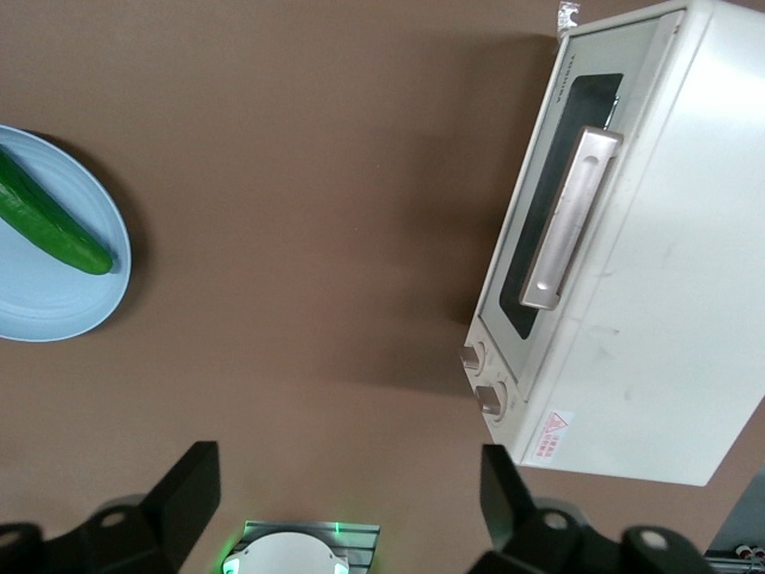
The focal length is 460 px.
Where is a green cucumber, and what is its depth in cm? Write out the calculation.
Pixel: (54, 223)
Edges: (27, 237), (59, 204)
Size in the image = sqrt((59 - 27)**2 + (237 - 204)**2) = 46 px
True size ~ 4.3 cm
Distance = focal length * true size / size in the image = 460 * 4.3 / 46 = 43.0 cm
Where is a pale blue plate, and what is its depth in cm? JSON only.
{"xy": [49, 298], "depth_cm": 49.5}
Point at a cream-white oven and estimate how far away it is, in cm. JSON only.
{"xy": [653, 298], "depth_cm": 33.4}
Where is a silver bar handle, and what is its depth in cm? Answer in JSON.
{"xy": [571, 223], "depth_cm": 32.5}
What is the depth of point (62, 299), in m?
0.496
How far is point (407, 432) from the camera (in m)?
0.628
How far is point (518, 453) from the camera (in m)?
0.385
